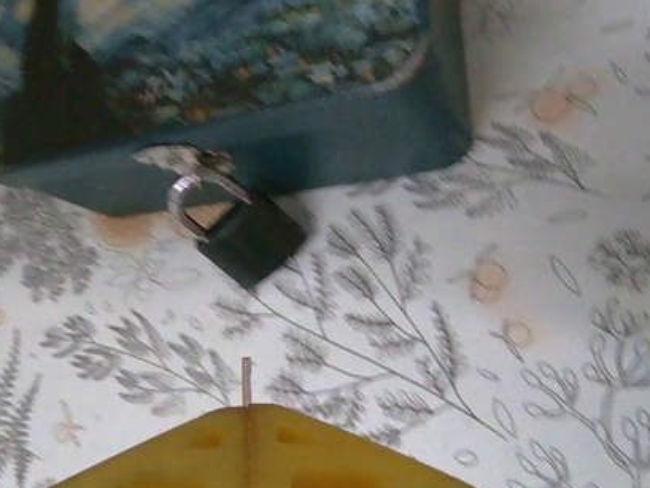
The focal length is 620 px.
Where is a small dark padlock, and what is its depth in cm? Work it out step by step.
Location: (255, 237)
Endpoints: (178, 178), (282, 264)
Apparent size = √((282 - 178)² + (264 - 178)²) = 135 px
True size ≈ 5.1 cm
Depth = focal length · true size / apparent size = 620 · 5.1 / 135 = 23.4 cm
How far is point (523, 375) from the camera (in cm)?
18.9
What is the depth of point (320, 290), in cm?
23.0
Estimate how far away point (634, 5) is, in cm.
20.2
